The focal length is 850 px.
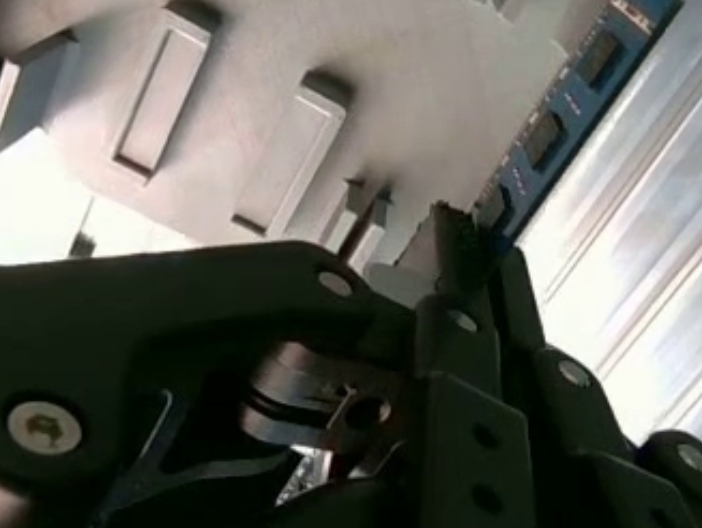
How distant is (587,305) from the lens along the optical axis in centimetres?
31.9

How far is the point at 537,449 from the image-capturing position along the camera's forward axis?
0.113m

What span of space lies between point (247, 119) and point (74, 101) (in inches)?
2.29

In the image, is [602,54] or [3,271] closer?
[3,271]

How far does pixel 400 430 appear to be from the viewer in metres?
0.099

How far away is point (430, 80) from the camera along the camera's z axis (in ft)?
0.924

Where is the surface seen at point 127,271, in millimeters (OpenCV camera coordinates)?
(-26, 1, 102)

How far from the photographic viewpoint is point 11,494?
70mm

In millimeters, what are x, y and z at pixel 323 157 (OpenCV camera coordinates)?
(-9, -36, 295)

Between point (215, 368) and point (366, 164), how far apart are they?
19.8 cm

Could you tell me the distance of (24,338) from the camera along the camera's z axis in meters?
0.085

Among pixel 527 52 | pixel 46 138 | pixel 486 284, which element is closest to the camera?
pixel 486 284

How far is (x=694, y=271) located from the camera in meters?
0.309

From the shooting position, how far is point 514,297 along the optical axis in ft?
0.478

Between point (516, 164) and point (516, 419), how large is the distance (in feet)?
0.233

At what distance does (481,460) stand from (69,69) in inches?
9.47

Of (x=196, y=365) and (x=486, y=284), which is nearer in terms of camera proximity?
(x=196, y=365)

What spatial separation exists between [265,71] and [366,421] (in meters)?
0.189

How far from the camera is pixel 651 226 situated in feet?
0.994

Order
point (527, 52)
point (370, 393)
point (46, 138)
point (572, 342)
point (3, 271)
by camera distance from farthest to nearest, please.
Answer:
point (572, 342) → point (46, 138) → point (527, 52) → point (370, 393) → point (3, 271)

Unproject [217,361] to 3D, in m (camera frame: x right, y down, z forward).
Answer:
(-0.016, 0.012, 0.103)

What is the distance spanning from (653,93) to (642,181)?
3.1 cm

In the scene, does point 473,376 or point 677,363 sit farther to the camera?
point 677,363
